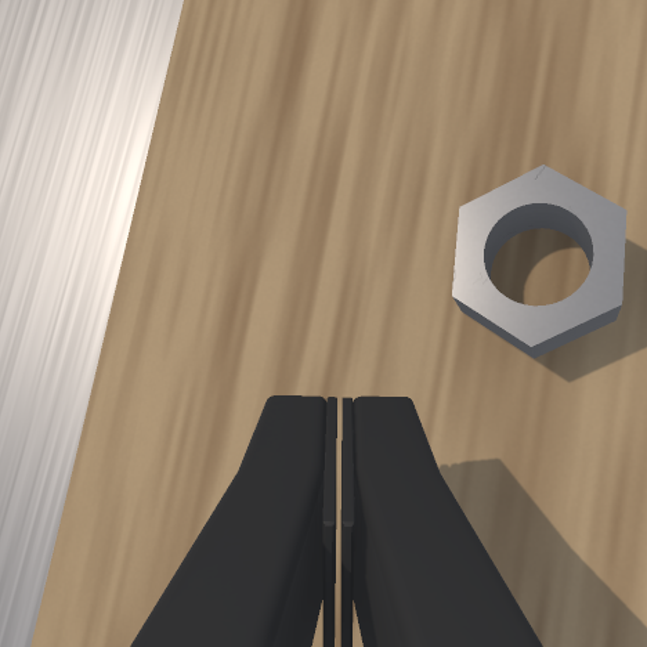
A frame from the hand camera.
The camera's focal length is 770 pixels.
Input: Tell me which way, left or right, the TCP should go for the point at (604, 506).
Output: right
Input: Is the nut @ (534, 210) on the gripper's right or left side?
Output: right
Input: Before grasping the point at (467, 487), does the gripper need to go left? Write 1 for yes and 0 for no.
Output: 0
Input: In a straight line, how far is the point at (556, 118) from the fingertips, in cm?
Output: about 7.3 centimetres
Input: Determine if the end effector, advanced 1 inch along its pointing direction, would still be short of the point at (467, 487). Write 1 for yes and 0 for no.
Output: 0
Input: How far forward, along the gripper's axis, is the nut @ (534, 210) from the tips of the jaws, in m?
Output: about 0.027 metres
